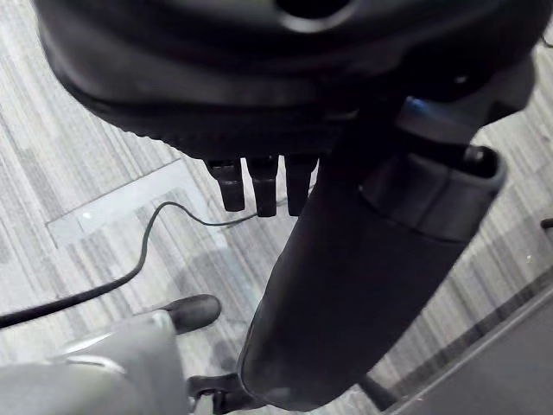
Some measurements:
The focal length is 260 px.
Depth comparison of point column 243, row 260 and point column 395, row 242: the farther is point column 243, row 260.
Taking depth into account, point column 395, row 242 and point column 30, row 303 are 75 cm apart.
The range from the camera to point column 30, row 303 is 53 cm.
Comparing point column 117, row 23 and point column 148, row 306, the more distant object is point column 148, row 306.
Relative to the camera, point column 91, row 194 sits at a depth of 56 cm.
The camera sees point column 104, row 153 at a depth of 57 cm.
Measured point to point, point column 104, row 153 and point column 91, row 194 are 9 cm apart.
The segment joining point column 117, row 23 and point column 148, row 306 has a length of 62 cm.
